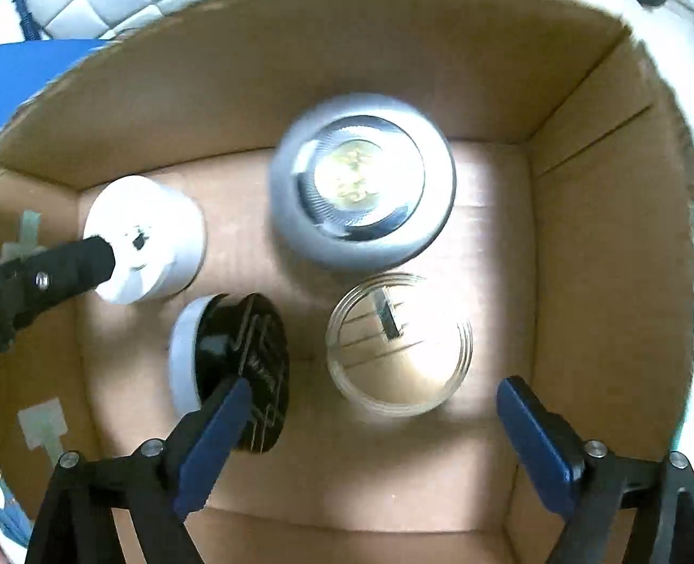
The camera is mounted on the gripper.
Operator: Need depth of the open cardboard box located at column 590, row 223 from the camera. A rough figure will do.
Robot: 10 cm
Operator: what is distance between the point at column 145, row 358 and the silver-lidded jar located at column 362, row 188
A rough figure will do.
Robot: 18 cm
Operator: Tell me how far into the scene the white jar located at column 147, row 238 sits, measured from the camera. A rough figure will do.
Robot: 14 cm
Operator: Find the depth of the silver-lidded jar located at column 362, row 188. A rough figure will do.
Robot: 11 cm
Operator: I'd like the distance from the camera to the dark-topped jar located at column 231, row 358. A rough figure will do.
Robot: 13 cm
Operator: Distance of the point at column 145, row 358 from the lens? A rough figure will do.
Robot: 19 cm
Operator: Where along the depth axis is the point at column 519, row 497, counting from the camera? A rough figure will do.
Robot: 15 cm
